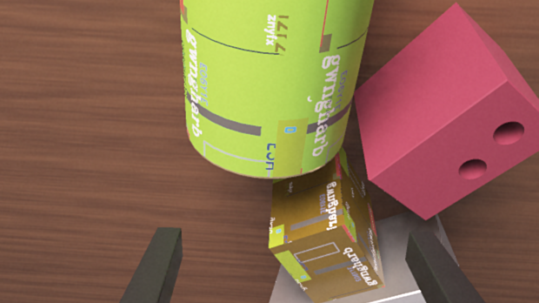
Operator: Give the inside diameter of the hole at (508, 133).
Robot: 0.4 in
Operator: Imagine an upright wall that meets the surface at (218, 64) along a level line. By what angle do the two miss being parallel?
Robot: 61 deg
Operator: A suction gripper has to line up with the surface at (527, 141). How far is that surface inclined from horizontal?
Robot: 0 deg
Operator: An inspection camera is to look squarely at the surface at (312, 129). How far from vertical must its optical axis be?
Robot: 31 deg
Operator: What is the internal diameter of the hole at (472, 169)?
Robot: 0.4 in
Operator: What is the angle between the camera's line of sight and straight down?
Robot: 39 deg
